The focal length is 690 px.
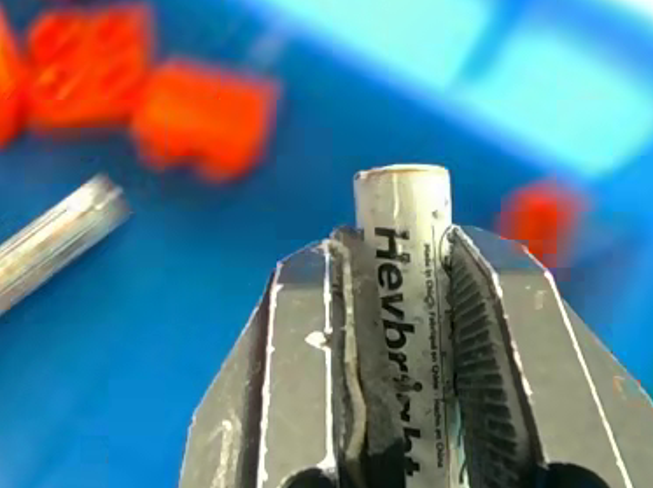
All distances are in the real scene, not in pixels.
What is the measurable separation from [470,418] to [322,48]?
125 millimetres

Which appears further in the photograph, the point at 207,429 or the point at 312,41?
the point at 312,41

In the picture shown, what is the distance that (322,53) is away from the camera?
0.182 meters

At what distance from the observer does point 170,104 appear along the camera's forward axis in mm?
172

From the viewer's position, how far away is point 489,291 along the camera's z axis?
0.077 meters

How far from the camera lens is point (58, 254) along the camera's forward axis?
0.165 m

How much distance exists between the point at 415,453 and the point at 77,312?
4.05 inches

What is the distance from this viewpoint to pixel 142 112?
0.564 feet

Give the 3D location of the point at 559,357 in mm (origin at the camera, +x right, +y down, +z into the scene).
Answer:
(22, 11, 67)

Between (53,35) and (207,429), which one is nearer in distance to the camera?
(207,429)

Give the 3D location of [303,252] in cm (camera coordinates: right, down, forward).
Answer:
(-0.3, 0.1, 8.7)

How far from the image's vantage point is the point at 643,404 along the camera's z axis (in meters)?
0.064

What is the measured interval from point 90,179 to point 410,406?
0.370 feet

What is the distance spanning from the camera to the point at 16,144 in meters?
0.174

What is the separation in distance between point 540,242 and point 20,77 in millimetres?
137

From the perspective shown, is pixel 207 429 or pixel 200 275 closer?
pixel 207 429

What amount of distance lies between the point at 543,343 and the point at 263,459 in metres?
0.029

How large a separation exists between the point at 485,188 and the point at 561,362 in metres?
0.113

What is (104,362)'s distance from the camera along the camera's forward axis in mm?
164

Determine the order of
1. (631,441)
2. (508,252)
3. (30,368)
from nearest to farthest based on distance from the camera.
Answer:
(631,441), (508,252), (30,368)

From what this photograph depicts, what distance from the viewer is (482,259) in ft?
0.269

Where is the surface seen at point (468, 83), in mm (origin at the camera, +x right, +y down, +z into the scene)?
(38, -43, 181)

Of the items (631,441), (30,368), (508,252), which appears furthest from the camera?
(30,368)
